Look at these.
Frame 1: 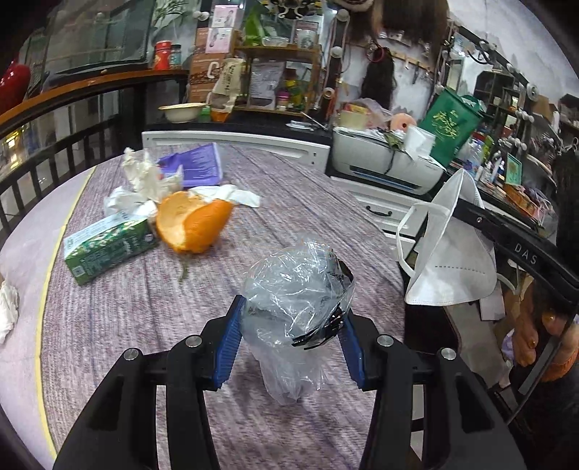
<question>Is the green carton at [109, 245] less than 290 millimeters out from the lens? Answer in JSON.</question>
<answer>{"value": true}</answer>
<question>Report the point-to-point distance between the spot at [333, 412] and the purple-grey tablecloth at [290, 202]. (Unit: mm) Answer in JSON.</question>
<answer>{"value_mm": 310}</answer>
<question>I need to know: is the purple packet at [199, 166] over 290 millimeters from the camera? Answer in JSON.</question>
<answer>{"value": true}</answer>
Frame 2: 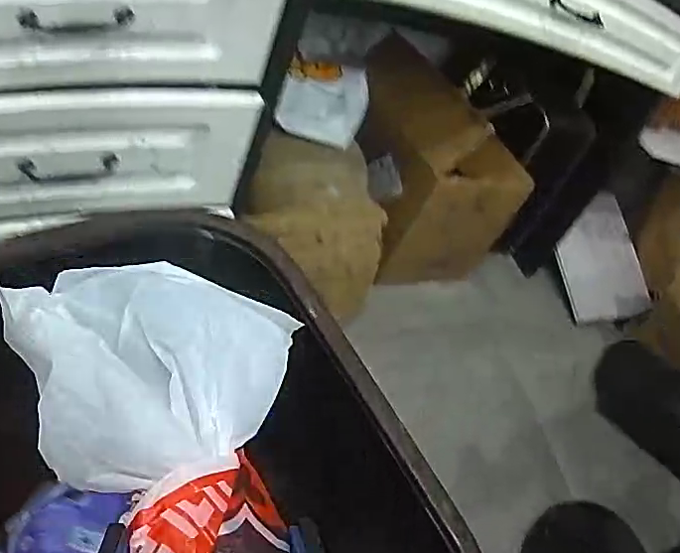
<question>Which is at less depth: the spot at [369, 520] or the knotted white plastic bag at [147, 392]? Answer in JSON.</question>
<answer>{"value": "knotted white plastic bag at [147, 392]"}</answer>
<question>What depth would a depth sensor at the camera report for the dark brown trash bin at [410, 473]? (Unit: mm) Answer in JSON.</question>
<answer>{"value_mm": 281}</answer>
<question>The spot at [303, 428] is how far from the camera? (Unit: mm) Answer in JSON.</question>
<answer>{"value_mm": 345}</answer>
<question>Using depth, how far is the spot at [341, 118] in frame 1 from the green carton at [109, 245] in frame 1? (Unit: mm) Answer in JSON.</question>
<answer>{"value_mm": 774}</answer>
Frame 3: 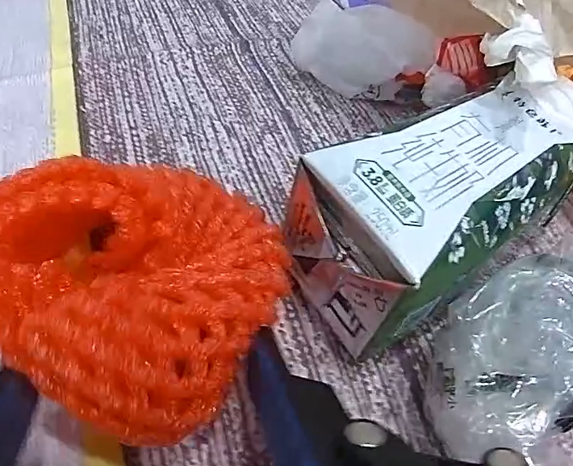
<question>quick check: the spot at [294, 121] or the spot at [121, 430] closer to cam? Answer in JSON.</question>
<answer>{"value": "spot at [121, 430]"}</answer>
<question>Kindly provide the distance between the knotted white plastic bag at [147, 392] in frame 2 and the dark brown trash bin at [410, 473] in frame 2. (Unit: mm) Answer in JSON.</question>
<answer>{"value_mm": 188}</answer>
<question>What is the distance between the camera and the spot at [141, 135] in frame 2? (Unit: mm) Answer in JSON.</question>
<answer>{"value_mm": 657}</answer>
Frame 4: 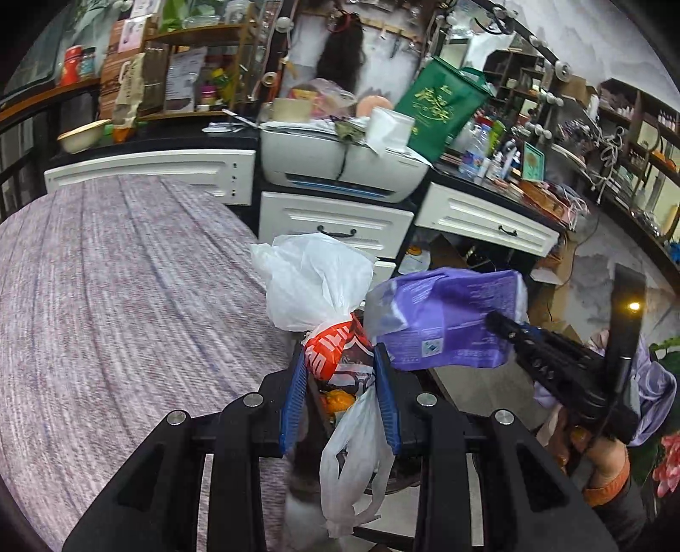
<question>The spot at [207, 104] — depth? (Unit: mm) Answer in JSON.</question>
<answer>{"value_mm": 609}</answer>
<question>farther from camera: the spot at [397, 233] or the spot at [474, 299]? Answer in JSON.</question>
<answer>{"value": "spot at [397, 233]"}</answer>
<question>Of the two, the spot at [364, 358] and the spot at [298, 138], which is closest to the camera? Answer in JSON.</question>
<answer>{"value": "spot at [364, 358]"}</answer>
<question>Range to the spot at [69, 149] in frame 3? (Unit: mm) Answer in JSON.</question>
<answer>{"value_mm": 179}</answer>
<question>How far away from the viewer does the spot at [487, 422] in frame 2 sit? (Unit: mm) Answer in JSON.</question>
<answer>{"value_mm": 1057}</answer>
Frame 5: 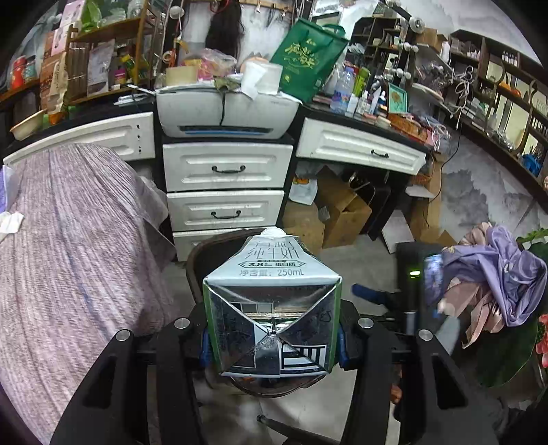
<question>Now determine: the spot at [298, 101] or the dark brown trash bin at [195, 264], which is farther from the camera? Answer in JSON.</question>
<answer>{"value": "spot at [298, 101]"}</answer>
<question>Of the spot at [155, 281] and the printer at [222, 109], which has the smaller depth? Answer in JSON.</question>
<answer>{"value": "spot at [155, 281]"}</answer>
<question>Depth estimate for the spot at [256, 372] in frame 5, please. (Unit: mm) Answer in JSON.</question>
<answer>{"value_mm": 71}</answer>
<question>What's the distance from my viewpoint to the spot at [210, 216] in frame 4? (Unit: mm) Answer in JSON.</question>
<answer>{"value_mm": 302}</answer>
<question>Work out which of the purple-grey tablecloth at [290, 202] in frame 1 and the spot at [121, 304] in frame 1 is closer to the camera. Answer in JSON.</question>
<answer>{"value": "spot at [121, 304] in frame 1"}</answer>
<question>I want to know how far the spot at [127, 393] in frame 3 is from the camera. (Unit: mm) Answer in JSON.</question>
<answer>{"value_mm": 89}</answer>
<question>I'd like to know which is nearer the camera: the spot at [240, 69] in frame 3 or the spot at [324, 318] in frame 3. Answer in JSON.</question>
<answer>{"value": "spot at [324, 318] in frame 3"}</answer>
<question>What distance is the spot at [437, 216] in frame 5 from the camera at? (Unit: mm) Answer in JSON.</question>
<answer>{"value_mm": 1270}</answer>
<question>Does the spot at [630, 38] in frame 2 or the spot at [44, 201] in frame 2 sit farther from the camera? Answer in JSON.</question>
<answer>{"value": "spot at [630, 38] in frame 2"}</answer>
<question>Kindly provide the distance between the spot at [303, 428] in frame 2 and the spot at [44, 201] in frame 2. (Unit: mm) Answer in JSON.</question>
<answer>{"value_mm": 487}</answer>
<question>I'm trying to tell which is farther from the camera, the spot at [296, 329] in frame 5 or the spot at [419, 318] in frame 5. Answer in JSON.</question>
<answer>{"value": "spot at [419, 318] in frame 5"}</answer>
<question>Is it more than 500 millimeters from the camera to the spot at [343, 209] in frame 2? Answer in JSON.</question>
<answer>{"value": true}</answer>
